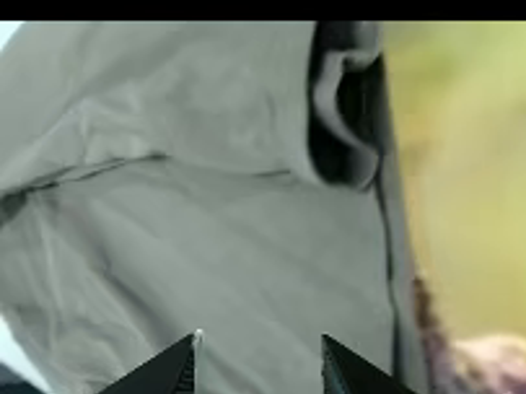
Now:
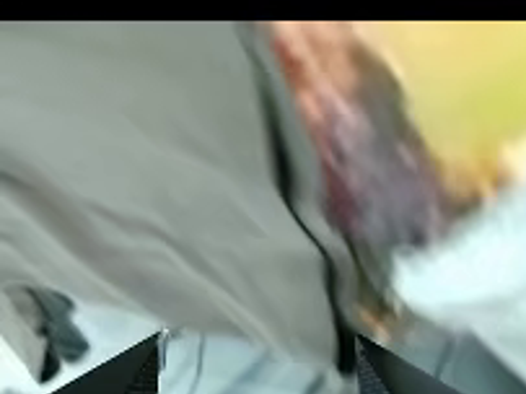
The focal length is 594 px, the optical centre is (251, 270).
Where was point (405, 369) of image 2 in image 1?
on the gripper
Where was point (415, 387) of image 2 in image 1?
on the gripper
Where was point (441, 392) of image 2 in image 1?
on the gripper
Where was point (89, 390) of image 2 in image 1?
on the gripper
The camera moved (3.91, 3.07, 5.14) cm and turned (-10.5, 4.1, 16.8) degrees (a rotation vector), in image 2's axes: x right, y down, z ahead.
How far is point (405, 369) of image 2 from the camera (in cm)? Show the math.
Match in image 1: it moves with the camera, so can't triangulate
Depth by eye ≈ 16.8 cm
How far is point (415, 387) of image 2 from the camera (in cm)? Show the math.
Match in image 1: it moves with the camera, so can't triangulate
Depth by eye ≈ 15.4 cm
